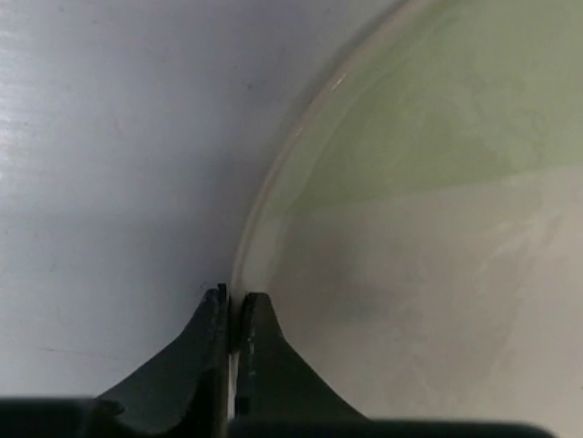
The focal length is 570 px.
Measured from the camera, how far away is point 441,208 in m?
0.159

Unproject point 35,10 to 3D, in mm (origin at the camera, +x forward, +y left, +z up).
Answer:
(113, 52, 42)

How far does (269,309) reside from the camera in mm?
129

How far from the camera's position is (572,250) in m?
0.179

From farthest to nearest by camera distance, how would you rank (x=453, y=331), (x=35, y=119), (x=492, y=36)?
(x=453, y=331), (x=492, y=36), (x=35, y=119)

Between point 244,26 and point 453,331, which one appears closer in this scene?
point 244,26

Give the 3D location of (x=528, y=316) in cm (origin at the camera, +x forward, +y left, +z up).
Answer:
(18.6, -7.7, -3.2)

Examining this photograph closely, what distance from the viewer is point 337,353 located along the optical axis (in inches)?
6.78

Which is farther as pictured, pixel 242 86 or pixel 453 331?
pixel 453 331

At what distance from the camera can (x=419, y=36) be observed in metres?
0.137

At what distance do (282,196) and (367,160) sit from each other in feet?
0.078

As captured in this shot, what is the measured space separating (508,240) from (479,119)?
41 millimetres

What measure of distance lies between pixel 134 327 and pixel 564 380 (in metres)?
0.153

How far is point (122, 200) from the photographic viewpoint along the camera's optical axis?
135 mm

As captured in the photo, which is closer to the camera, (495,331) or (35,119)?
(35,119)

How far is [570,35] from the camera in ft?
0.482

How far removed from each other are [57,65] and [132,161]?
0.026 metres

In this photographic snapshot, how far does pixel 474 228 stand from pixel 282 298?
0.193 ft

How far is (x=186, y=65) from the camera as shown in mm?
126

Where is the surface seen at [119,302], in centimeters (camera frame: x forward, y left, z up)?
(14.6, 4.5, -2.2)

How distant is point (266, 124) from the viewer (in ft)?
0.451

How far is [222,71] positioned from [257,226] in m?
0.041

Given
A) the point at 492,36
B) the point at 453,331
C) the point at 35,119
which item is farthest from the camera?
the point at 453,331
